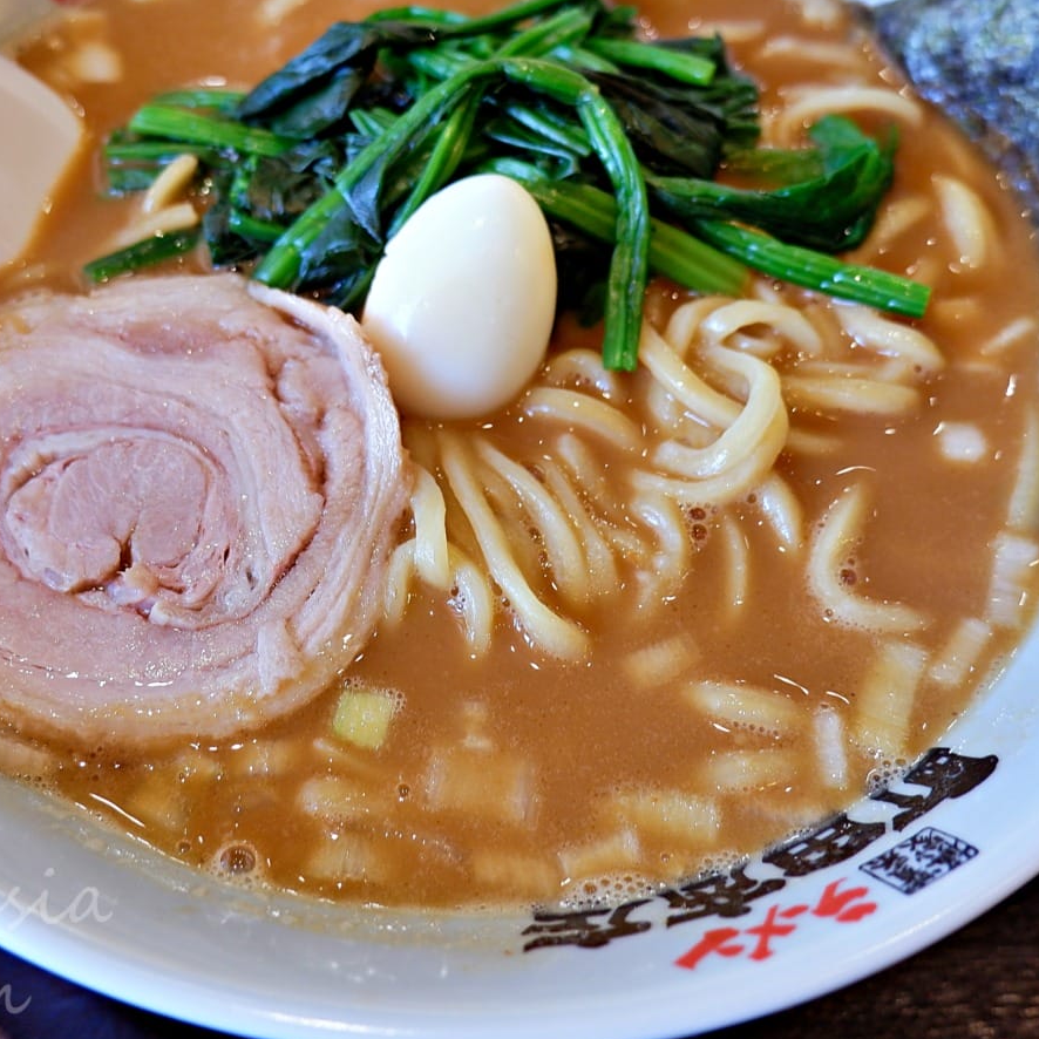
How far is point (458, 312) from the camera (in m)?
0.188
